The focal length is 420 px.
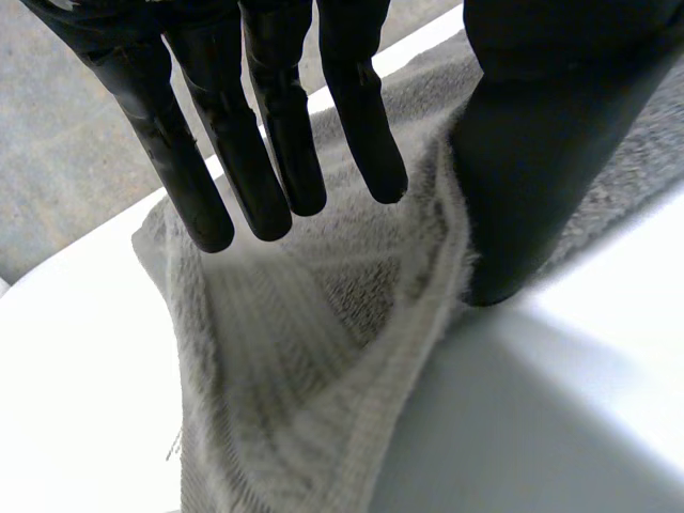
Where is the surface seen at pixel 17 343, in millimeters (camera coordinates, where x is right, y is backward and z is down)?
(-302, -385, 78)

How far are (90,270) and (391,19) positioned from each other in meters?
0.557

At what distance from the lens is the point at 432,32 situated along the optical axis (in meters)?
0.619

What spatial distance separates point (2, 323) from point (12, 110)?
0.265m

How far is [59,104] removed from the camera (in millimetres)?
530

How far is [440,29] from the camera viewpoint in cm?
61.5

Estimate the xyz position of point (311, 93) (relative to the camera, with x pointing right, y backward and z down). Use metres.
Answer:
(-0.048, -0.639, -0.255)

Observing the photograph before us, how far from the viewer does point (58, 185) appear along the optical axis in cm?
56.0

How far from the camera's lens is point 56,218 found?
22.56 inches

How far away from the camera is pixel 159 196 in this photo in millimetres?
572

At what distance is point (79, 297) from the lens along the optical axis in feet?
1.335

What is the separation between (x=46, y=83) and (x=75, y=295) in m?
0.293

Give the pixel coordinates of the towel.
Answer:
(299, 374)

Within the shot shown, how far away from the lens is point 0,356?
14.97 inches
